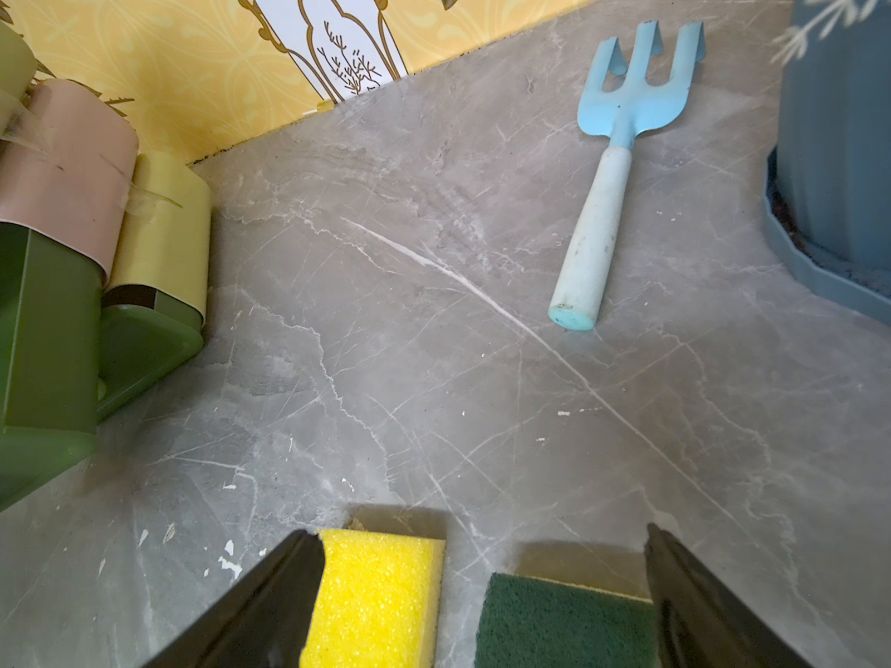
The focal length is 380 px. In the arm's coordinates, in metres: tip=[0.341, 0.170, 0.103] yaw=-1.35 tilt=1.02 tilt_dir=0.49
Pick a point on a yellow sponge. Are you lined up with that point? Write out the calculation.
Yellow sponge: pixel (376, 604)
Spot straight below the gripper: (556, 554)
Gap right in the image ≈ -0.085 m
Gap up in the image ≈ -0.021 m
Image right, in the arm's axes = (cos(yaw), sin(yaw)) = (cos(-1.35), sin(-1.35)) = (0.219, -0.976)
Image up, in the arm's axes = (-sin(yaw), cos(yaw)) = (0.976, 0.219)
Move = gap right × image right + gap up × image up = -0.085 × (0.219, -0.976) + (-0.021) × (0.976, 0.219) = (-0.039, 0.078) m
Goal = tip + move = (0.341, 0.170) + (-0.039, 0.078) = (0.302, 0.248) m
Distance to move = √((-0.039)² + 0.078²) = 0.087 m
Lined up (within 0.02 m)? 0.087 ≥ 0.02, so no
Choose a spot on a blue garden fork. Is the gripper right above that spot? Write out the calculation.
Blue garden fork: pixel (640, 107)
Spot straight below the gripper: (556, 554)
Gap right in the image ≈ 0.078 m
Gap up in the image ≈ 0.221 m
Image right, in the arm's axes = (cos(yaw), sin(yaw)) = (cos(-1.35), sin(-1.35)) = (0.219, -0.976)
Image up, in the arm's axes = (-sin(yaw), cos(yaw)) = (0.976, 0.219)
Move = gap right × image right + gap up × image up = 0.078 × (0.219, -0.976) + 0.221 × (0.976, 0.219) = (0.233, -0.028) m
Goal = tip + move = (0.341, 0.170) + (0.233, -0.028) = (0.574, 0.142) m
Distance to move = √(0.233² + (-0.028)²) = 0.235 m
Lined up (within 0.02 m)? 0.235 ≥ 0.02, so no
